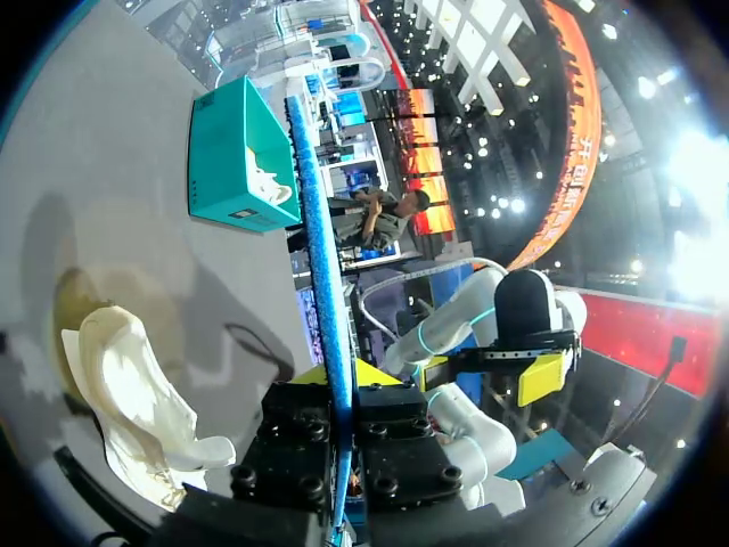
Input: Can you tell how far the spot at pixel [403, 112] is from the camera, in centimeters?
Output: approx. 559.3 cm
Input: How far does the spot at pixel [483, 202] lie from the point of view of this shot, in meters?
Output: approx. 5.122 m
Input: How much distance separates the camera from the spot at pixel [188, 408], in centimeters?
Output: approx. 16.9 cm
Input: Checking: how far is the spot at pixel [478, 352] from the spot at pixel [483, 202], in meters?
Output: approx. 5.996 m
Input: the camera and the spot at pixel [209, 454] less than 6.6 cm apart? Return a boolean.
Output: false
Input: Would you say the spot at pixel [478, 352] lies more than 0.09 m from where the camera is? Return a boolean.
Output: true
